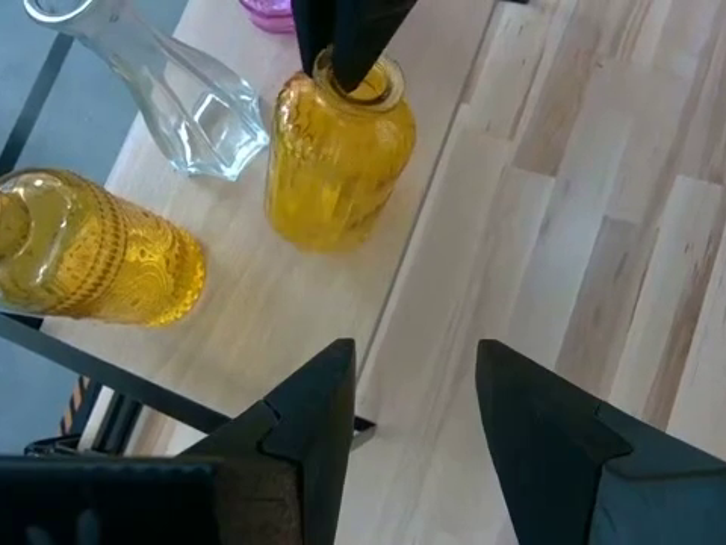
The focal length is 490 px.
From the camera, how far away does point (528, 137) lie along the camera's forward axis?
16.43 inches

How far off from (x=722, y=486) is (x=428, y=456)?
1.205 ft

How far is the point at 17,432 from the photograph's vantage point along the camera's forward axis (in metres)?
1.42

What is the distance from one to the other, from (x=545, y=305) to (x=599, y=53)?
227 millimetres

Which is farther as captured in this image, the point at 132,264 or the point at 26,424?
the point at 26,424

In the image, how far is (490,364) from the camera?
94 mm

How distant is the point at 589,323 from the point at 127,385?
32.4 centimetres

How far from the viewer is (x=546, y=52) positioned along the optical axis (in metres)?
0.43

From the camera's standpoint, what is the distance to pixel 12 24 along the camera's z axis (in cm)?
172.2

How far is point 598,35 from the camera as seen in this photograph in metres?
0.42

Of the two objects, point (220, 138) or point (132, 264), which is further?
point (220, 138)

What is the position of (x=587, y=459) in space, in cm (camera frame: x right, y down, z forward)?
(2.8, 2.4, 6.1)

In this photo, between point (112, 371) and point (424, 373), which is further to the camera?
point (424, 373)

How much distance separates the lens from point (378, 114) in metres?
0.19

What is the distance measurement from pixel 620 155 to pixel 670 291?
0.12 metres

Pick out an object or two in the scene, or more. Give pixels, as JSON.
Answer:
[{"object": "clear vase", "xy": [194, 105]}]

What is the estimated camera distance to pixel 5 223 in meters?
0.19

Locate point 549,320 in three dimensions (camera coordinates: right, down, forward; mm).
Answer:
(149, 38, 385)
